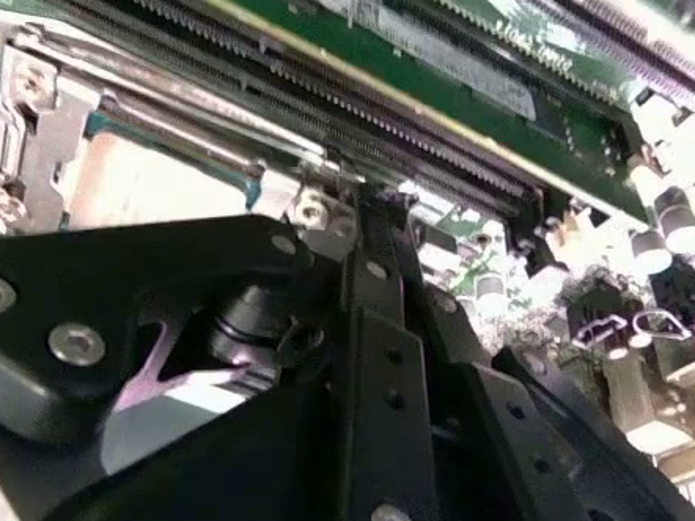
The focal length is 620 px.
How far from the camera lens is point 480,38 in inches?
4.69

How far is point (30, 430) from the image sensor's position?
0.07 metres

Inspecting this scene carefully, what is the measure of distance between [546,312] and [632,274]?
27mm

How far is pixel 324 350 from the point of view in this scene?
101 mm

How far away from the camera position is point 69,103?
0.440 ft

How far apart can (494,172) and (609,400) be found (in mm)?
92

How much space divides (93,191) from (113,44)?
0.133ft

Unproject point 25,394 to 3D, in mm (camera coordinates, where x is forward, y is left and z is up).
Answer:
(65, 34, -14)

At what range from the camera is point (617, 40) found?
10.9 cm

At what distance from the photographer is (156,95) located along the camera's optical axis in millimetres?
135

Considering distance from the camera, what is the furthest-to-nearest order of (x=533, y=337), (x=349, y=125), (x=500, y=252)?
1. (x=533, y=337)
2. (x=500, y=252)
3. (x=349, y=125)

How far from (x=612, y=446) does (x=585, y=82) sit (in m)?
0.07

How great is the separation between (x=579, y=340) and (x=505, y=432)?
0.331 feet

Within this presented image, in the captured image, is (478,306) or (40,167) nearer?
(40,167)

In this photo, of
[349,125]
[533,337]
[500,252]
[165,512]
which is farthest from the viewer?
[533,337]

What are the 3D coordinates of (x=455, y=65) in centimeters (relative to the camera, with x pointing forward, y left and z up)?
(10.7, -1.8, 3.3)

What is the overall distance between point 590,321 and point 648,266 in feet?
0.08

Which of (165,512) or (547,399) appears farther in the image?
(547,399)

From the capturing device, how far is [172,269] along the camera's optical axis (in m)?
0.09

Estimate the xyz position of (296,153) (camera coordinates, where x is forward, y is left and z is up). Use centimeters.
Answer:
(14.7, 1.2, 2.5)

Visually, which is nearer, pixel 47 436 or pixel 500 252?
pixel 47 436

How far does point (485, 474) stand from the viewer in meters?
0.08

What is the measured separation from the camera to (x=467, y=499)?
83 millimetres
